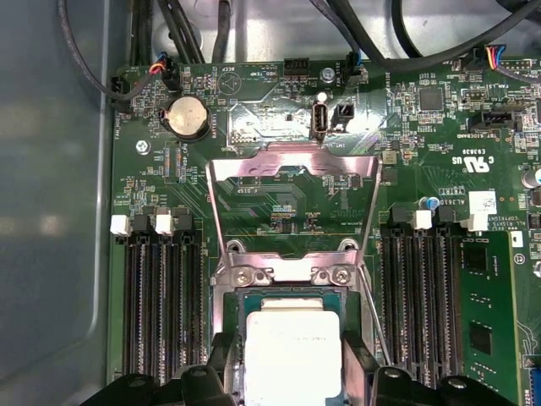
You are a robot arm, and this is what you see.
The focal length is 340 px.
[request] 290 mm — is the cpu closer than that to the camera? Write 1 for yes and 0 for no. Don't guess: give 'none' if it isn't shown.
[reply] 1
